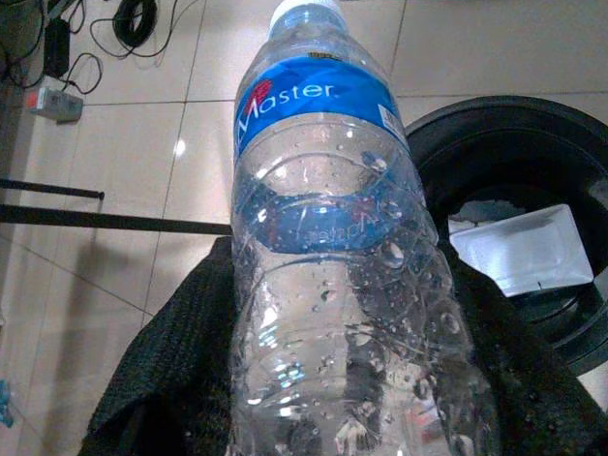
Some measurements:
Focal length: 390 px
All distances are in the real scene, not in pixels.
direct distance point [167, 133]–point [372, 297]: 1014 mm.
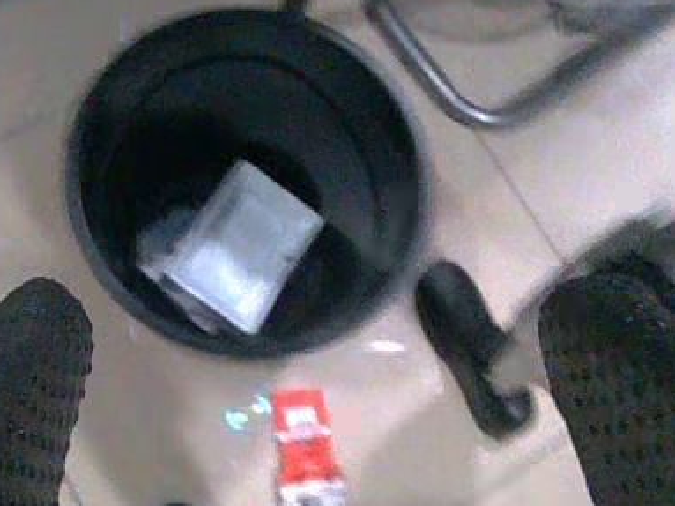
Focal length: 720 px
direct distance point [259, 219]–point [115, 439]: 243 mm.
